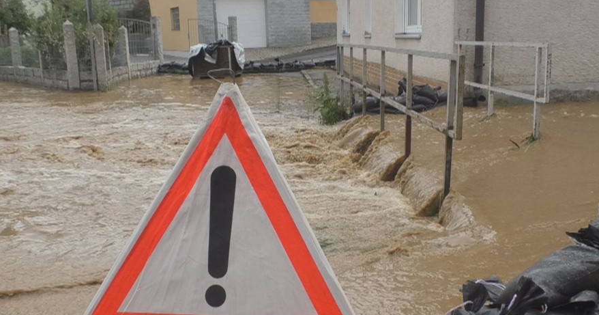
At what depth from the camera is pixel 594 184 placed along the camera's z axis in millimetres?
5226

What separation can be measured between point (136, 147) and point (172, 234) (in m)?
7.66

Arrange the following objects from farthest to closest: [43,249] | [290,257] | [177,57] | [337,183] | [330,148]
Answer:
[177,57] > [330,148] > [337,183] > [43,249] > [290,257]

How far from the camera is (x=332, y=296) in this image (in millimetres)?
2164

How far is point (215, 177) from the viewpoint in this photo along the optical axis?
2.28m

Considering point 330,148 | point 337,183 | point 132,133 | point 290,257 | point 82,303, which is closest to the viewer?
point 290,257

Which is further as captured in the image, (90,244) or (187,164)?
(90,244)

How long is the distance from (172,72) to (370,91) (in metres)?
15.2

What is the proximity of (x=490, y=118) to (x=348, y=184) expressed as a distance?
210 cm

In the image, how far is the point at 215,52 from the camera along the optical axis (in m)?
21.2

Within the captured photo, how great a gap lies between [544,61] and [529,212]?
4199mm

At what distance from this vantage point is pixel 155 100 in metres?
15.6

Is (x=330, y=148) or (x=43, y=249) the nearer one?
(x=43, y=249)

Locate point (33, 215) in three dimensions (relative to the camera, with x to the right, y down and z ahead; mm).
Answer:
(-2437, 534, 6348)

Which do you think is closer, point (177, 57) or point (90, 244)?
point (90, 244)

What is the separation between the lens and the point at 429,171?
20.4 ft

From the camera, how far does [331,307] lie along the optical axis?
2.16 metres

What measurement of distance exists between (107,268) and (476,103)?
570cm

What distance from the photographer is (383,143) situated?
7.87m

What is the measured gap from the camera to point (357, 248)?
4810 millimetres

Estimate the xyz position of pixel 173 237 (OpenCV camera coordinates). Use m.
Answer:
(-0.42, 0.26, 2.27)

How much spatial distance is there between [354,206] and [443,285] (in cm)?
231

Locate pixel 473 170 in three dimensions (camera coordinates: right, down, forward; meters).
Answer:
(1.56, 0.12, 6.11)
